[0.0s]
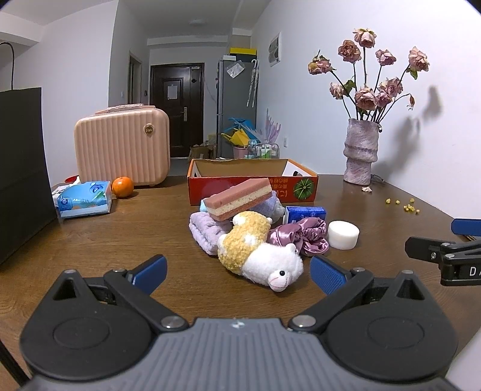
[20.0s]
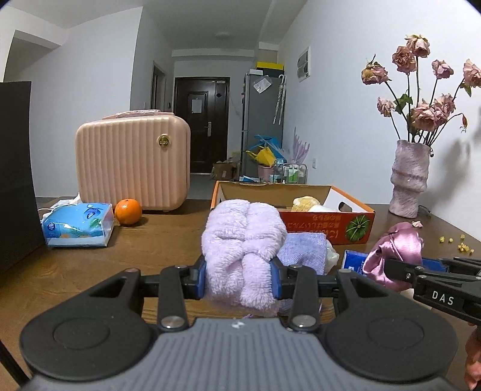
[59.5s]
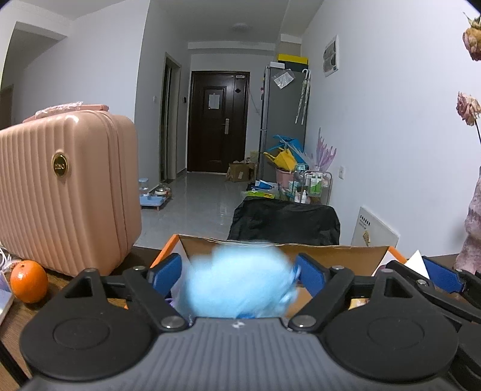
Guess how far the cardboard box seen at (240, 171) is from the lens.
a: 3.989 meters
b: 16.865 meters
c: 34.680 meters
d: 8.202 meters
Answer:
a
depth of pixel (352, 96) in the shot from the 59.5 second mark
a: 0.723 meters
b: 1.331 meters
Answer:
b
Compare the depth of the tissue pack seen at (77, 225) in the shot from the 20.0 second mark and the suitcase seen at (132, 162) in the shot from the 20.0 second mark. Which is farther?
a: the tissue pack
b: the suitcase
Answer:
b
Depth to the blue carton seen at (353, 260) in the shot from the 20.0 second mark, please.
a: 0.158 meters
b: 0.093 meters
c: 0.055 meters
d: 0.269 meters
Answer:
d
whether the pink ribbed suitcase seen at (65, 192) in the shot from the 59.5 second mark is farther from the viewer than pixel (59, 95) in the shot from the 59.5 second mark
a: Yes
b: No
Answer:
b
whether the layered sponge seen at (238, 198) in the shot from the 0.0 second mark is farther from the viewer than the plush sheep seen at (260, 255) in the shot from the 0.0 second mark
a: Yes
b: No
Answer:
a
